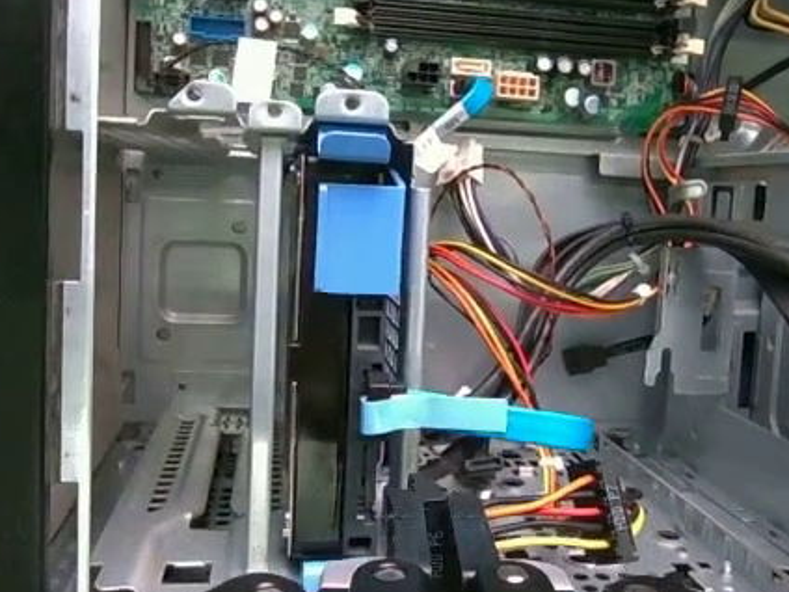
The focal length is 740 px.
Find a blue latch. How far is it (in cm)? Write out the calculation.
Position in the image: (488, 417)
Opposite edges: (361, 410), (593, 427)
Size in pixels = √((593 - 361)² + (427 - 410)²) = 233 px
Real size ≈ 5.8 cm
Depth = focal length × real size / size in pixels = 740 × 5.8 / 233 = 18.4 cm
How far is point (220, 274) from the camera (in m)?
0.322
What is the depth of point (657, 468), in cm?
33.2
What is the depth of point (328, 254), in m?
0.174
